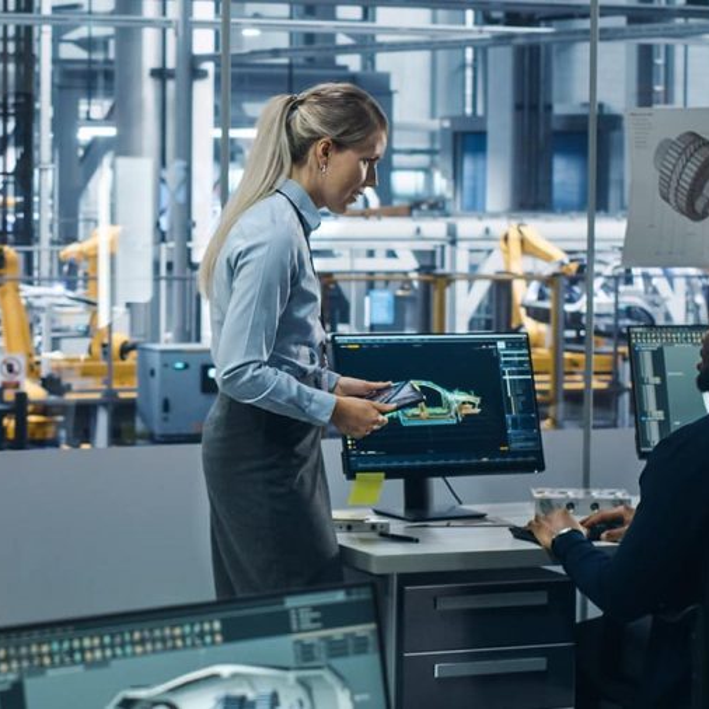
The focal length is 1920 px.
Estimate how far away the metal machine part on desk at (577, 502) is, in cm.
416.4
